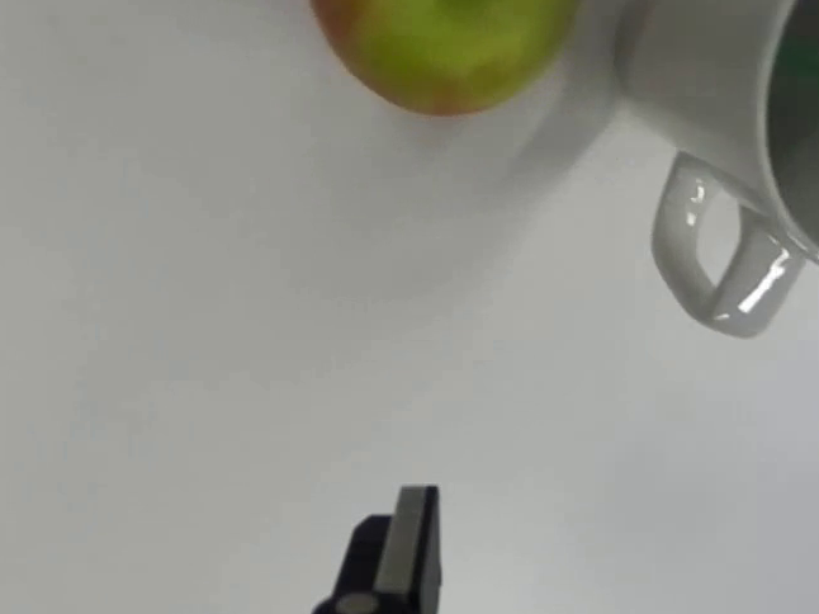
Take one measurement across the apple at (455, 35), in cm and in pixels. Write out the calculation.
Real span: about 5.7 cm
Endpoints: (325, 35), (566, 35)
Apparent span = 566 - 325 = 241 px
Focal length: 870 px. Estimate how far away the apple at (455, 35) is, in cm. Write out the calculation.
Distance = focal length * real span / apparent span = 870 * 5.7 / 241 = 20.6 cm
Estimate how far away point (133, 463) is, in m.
0.29
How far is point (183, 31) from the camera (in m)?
0.24
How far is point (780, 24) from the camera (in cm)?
16.7
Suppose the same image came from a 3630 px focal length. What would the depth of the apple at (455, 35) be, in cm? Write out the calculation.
Distance = focal length * real span / apparent span = 3630 * 5.7 / 241 = 85.9 cm
